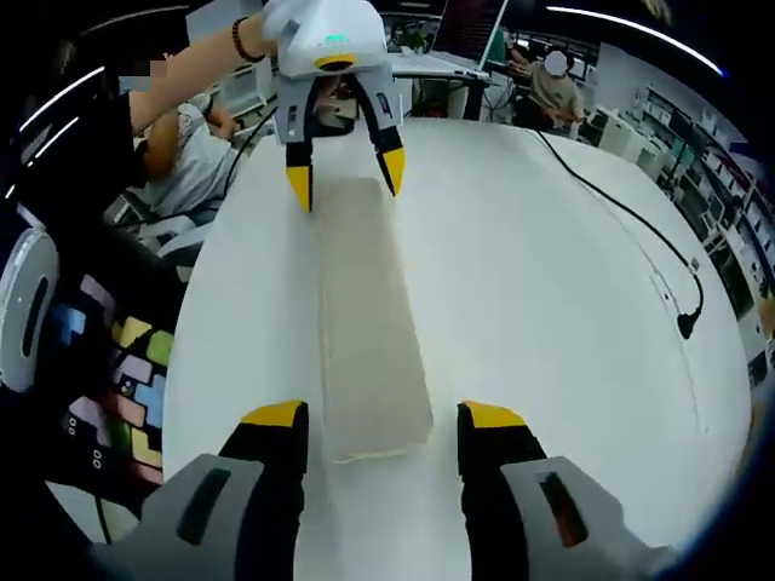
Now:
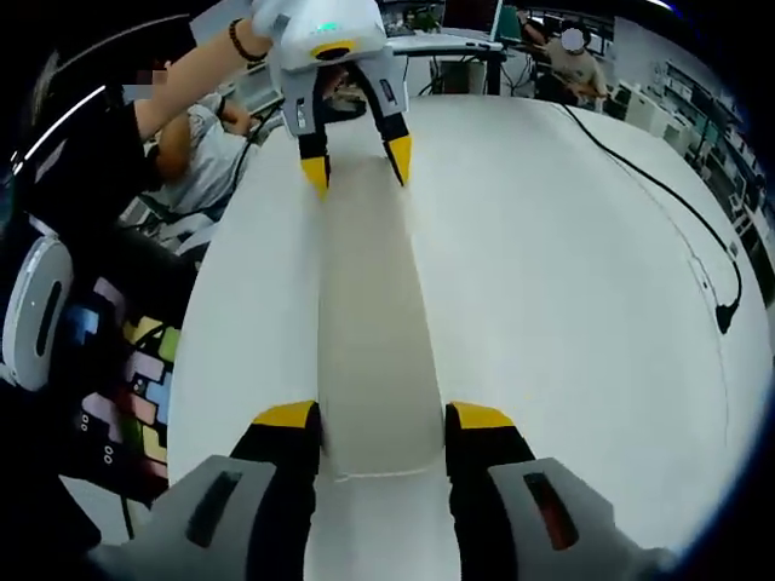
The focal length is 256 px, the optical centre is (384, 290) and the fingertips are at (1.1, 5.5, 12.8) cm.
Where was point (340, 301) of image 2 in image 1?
[339, 304]
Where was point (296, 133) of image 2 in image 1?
[284, 140]
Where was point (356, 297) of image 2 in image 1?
[353, 300]
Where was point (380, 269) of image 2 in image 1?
[375, 276]
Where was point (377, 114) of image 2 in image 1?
[372, 127]
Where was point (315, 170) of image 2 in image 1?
[300, 180]
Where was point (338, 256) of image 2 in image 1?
[336, 263]
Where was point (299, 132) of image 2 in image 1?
[288, 139]
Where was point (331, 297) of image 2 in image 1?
[330, 300]
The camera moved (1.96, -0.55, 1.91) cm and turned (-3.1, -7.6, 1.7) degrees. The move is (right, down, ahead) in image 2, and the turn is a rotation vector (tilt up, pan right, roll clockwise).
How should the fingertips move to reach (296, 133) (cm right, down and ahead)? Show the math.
Same point in image 1: (284, 140)
Lens distortion: too large to triangulate
Estimated depth ≈ 17.5 cm
Right of the camera ≈ -7.4 cm
Down from the camera ≈ -13.1 cm
Offset = (right, down, depth) - fingertips = (-7.4, -13.1, 17.5) - (1.1, 5.5, 12.8) = (-8.5, -18.6, 4.7) cm
Would the fingertips close on that exact spot? no
